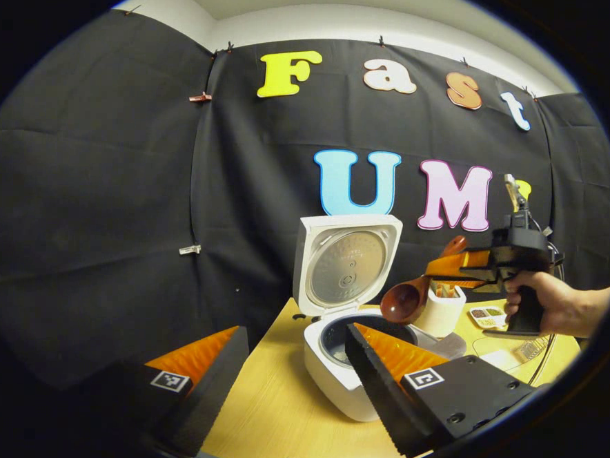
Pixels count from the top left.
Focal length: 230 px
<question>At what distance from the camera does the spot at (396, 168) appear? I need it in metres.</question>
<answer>Its depth is about 0.765m.</answer>
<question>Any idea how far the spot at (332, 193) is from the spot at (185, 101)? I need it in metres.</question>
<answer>They're about 0.765m apart.</answer>
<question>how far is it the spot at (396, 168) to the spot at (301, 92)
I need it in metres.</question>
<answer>~0.525m</answer>
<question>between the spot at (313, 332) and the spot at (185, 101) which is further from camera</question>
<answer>the spot at (185, 101)</answer>
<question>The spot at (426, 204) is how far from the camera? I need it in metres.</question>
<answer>0.762m from the camera.</answer>
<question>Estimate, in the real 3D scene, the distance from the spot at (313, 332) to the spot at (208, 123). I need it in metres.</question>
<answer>I get 0.956m.</answer>
